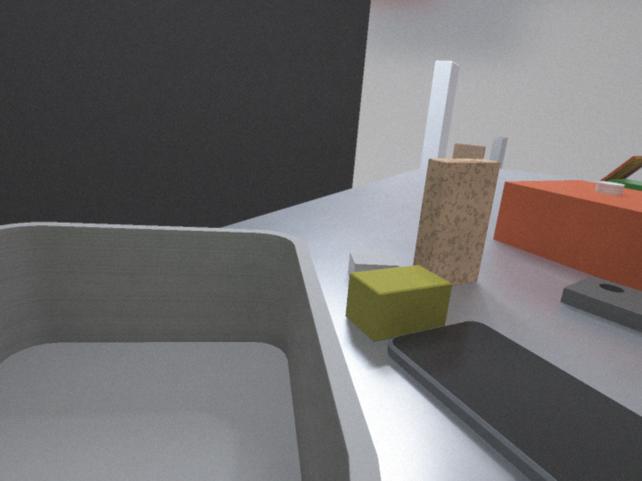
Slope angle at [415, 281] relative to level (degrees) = 0
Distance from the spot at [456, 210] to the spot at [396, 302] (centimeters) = 10.9
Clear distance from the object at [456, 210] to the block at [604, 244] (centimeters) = 12.3
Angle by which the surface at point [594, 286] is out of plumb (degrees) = 90
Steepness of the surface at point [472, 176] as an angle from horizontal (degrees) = 90
